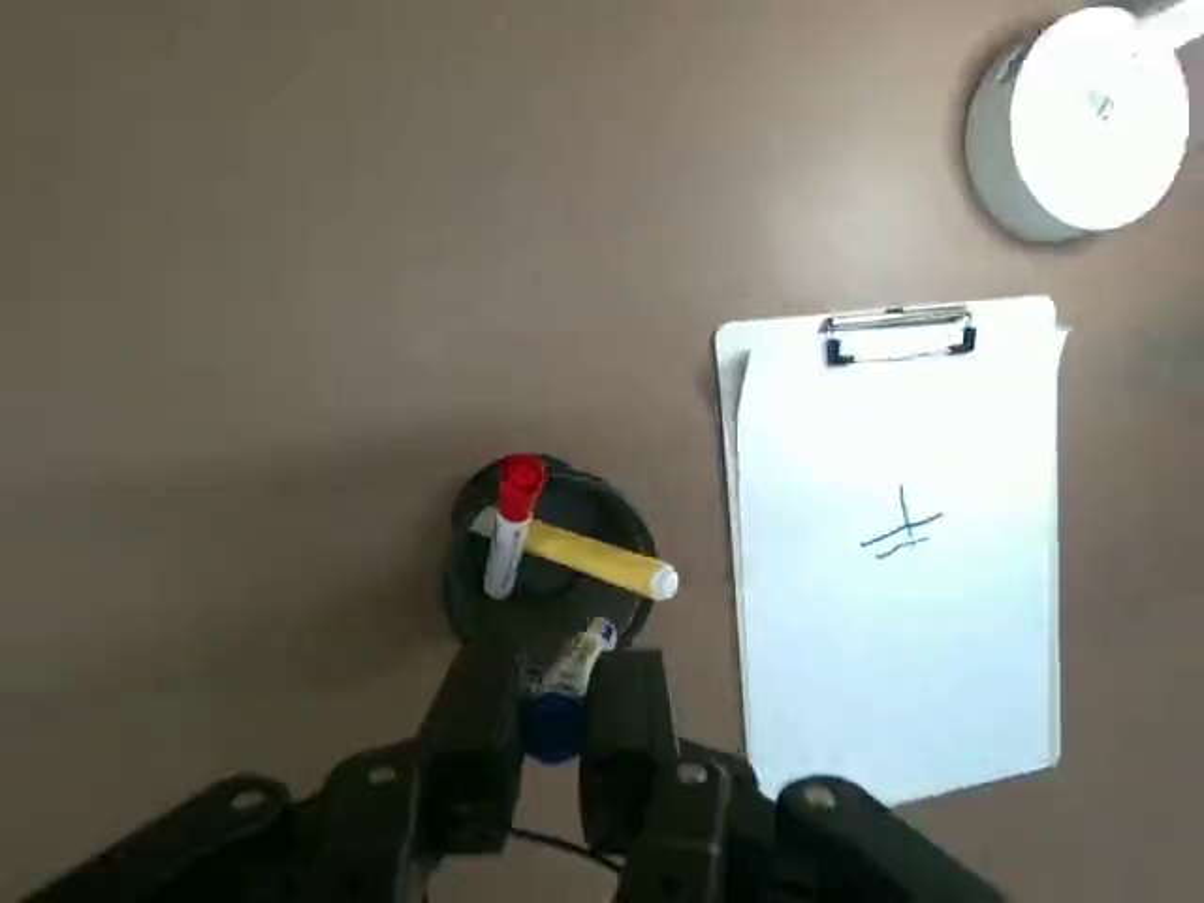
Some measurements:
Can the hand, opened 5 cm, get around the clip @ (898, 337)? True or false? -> True.
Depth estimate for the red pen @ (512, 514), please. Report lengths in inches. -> 11.0
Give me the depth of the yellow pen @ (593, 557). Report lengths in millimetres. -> 311
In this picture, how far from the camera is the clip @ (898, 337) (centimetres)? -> 42.0
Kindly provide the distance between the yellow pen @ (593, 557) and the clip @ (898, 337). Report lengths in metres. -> 0.234
